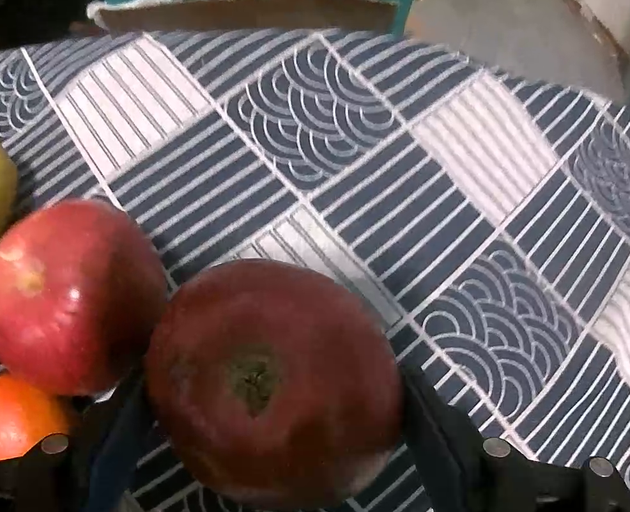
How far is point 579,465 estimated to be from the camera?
0.478 feet

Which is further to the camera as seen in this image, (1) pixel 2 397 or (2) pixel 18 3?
(2) pixel 18 3

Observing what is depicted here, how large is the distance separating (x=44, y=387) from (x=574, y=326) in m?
0.241

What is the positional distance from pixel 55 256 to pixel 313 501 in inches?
4.10

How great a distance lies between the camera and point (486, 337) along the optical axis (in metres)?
0.172

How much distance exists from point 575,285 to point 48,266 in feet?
0.795

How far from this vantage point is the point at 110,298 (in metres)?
0.112

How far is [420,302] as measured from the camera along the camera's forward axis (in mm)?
178

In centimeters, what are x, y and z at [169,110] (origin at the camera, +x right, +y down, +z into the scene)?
(-7.8, -8.1, 19.6)

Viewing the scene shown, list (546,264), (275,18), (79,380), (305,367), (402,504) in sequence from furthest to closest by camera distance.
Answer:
1. (275,18)
2. (546,264)
3. (402,504)
4. (79,380)
5. (305,367)

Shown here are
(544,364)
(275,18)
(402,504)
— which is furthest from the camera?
(275,18)

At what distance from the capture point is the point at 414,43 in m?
0.216

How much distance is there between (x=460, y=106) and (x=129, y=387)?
0.705 ft

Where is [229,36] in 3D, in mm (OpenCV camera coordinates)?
(-47, -129, 201)

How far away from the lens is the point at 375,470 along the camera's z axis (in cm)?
9.4

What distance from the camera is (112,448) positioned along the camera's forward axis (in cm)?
7.2

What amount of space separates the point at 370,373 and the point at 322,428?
0.059 ft

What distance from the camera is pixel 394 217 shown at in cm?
19.1

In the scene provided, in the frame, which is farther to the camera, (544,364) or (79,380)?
(544,364)

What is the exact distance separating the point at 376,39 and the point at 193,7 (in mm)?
256

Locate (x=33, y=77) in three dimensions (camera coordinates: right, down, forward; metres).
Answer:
(-0.182, -0.121, 0.192)

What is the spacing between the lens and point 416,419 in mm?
94

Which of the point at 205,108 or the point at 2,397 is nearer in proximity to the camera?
the point at 2,397
